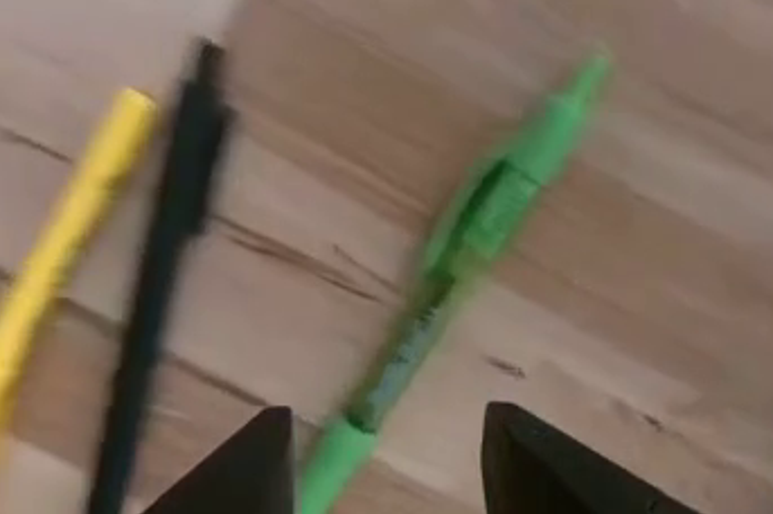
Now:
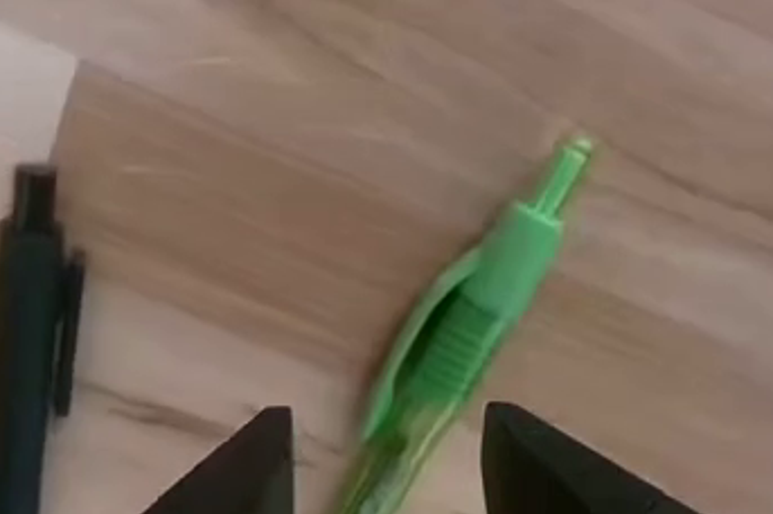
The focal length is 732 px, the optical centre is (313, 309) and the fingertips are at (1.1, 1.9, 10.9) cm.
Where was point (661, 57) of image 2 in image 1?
out of view
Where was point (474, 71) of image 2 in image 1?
out of view
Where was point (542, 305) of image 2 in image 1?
[561, 185]
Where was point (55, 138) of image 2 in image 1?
[225, 26]
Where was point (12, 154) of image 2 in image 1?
[191, 33]
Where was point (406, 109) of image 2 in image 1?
[474, 21]
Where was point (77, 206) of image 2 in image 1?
[231, 76]
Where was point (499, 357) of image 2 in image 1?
[525, 222]
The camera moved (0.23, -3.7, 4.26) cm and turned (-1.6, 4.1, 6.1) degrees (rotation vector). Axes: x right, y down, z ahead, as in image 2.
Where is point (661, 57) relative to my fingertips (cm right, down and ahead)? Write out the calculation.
Match in image 1: out of view, so can't triangulate
Depth ≈ 11.1 cm
Right of the camera = (x − centre x) × depth / focal length = (661 − 313) × 11.1 / 732 = 5.3 cm
Down from the camera = (y − centre y) × depth / focal length = (57 − 309) × 11.1 / 732 = -3.8 cm
From the fingertips = (right, down, depth) − fingertips = (5.3, -3.8, 11.1) − (1.1, 1.9, 10.9) = (4.2, -5.7, 0.2) cm
Between the fingers? no
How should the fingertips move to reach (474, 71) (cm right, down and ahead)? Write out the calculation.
Match in image 1: out of view, so can't triangulate
Depth ≈ 11.1 cm
Right of the camera = (x − centre x) × depth / focal length = (474 − 313) × 11.1 / 732 = 2.4 cm
Down from the camera = (y − centre y) × depth / focal length = (71 − 309) × 11.1 / 732 = -3.6 cm
From the fingertips = (right, down, depth) − fingertips = (2.4, -3.6, 11.1) − (1.1, 1.9, 10.9) = (1.3, -5.5, 0.2) cm
Between the fingers? no
